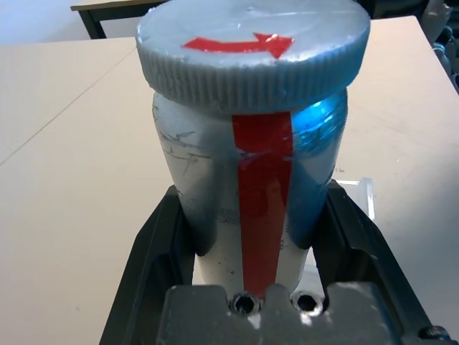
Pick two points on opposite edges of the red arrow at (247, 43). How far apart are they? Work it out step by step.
Real size ≈ 2.1 cm
Edge pixels: (195, 38), (289, 47)
Size in the image = sqrt((289 - 195)^2 + (47 - 38)^2) = 94 px
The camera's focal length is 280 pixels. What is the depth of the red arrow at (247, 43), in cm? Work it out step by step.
Depth = focal length * real size / size in the image = 280 * 2.1 / 94 = 6.3 cm
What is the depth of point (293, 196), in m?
0.082
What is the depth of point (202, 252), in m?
0.112
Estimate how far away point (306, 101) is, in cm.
6.2
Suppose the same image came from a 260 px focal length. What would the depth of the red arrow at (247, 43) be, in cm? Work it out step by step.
Depth = focal length * real size / size in the image = 260 * 2.1 / 94 = 5.8 cm
